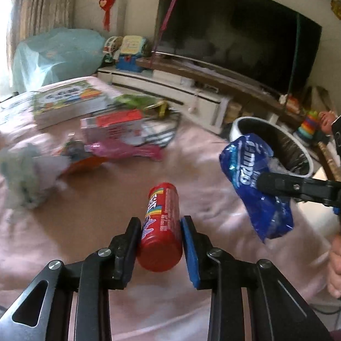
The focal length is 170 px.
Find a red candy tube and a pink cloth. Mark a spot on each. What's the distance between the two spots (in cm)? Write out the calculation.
Red candy tube: at (162, 225), depth ~ 10.1 cm
Pink cloth: at (84, 217), depth ~ 16.5 cm
Difference across the image ~ 8.1 cm
Depth difference = 16.5 - 10.1 = 6.4 cm
Total distance = sqrt(difference across the image**2 + depth difference**2) = sqrt(8.1**2 + 6.4**2) = 10.3 cm
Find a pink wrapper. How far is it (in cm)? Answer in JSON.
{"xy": [123, 150], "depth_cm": 21.3}
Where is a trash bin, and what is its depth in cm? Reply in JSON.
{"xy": [301, 159], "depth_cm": 28.9}
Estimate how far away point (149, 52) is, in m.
1.215
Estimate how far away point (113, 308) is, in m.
0.109
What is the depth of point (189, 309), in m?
0.114
